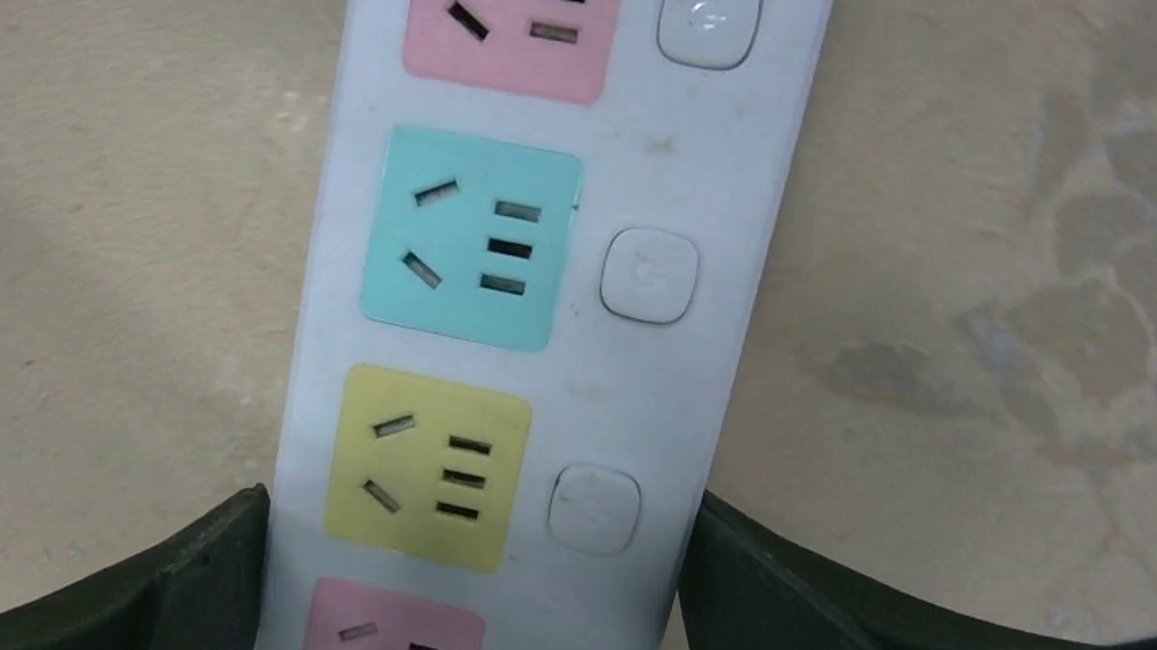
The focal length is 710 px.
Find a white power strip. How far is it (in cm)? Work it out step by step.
Location: (546, 221)
Edge pixels: (299, 330), (727, 398)
Size in pixels = sqrt((727 - 299)**2 + (398 - 330)**2) = 433 px
Actual size ~ 7.1 cm
Depth = focal length * actual size / size in pixels = 710 * 7.1 / 433 = 11.6 cm
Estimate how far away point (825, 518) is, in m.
0.155
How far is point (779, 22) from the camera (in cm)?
10.6
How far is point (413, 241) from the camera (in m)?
0.115
